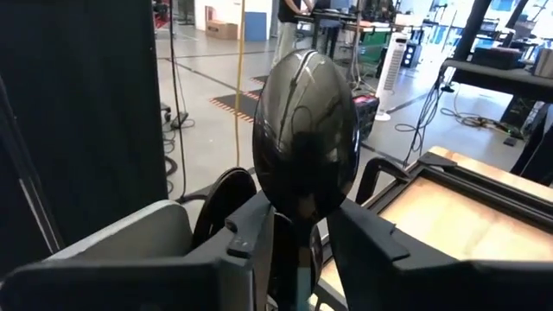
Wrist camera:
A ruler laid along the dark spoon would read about 5.4 centimeters.
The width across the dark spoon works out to 3.3 centimeters.
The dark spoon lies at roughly 7.9 centimeters from the camera.
